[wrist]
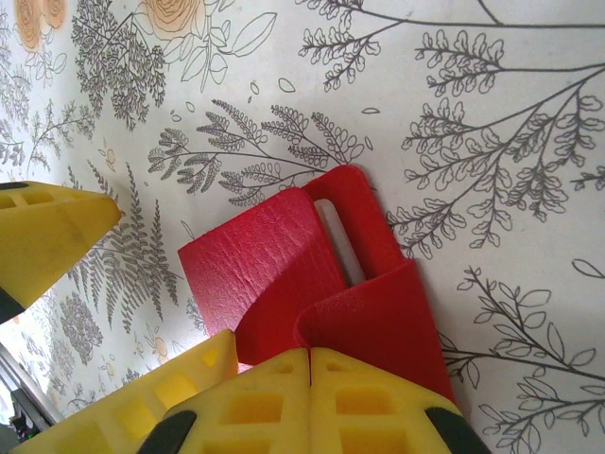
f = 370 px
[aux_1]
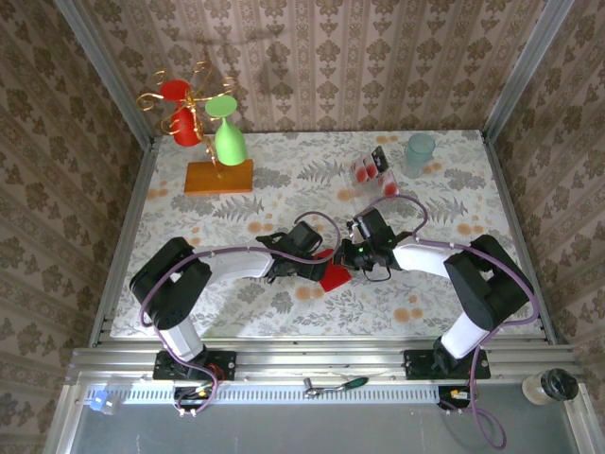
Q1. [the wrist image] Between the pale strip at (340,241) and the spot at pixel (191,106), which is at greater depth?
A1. spot at pixel (191,106)

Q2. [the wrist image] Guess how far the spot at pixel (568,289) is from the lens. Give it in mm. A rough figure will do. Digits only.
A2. 74

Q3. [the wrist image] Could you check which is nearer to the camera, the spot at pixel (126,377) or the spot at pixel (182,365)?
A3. spot at pixel (182,365)

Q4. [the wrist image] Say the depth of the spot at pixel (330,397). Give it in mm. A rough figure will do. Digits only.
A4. 67

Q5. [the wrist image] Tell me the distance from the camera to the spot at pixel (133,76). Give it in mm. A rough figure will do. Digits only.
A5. 158

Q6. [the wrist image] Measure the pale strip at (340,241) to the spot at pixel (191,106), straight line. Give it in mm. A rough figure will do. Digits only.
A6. 81

